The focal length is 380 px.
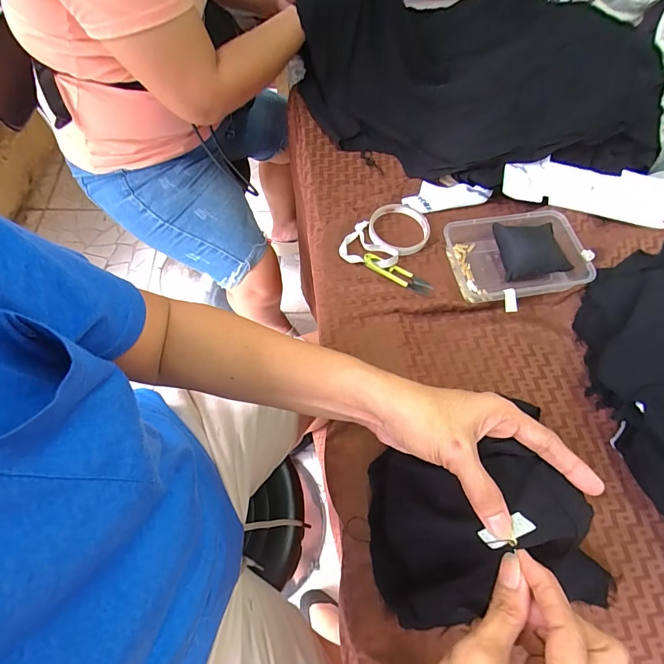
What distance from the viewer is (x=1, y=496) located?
19.6cm

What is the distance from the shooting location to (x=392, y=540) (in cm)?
36.6

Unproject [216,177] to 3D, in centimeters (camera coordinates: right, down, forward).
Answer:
(-23.0, -30.8, 76.6)

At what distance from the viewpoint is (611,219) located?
0.56 m

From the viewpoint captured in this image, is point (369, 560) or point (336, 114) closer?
point (369, 560)

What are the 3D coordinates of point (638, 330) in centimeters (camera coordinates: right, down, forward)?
(32.4, -0.2, 40.1)

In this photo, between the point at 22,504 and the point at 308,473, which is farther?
the point at 308,473

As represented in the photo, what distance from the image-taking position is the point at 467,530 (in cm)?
26.8

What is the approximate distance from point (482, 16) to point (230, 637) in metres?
1.06

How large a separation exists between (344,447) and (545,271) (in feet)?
1.14

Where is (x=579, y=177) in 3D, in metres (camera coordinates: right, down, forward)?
(0.359, -0.224, 0.551)

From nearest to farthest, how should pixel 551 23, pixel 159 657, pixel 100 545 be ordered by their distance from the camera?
pixel 100 545, pixel 159 657, pixel 551 23

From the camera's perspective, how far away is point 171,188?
2.330 ft

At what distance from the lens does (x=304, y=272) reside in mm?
1005

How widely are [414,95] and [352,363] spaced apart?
0.57 metres

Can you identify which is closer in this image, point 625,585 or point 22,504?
point 22,504

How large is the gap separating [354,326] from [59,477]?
12.91 inches

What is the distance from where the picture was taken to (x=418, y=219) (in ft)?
1.82

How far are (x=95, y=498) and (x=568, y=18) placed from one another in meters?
0.87

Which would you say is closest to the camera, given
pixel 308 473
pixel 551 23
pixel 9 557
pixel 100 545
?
pixel 9 557

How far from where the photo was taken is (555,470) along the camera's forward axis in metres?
0.27

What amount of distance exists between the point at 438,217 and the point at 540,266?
15.7 cm

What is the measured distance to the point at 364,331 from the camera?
0.48 meters
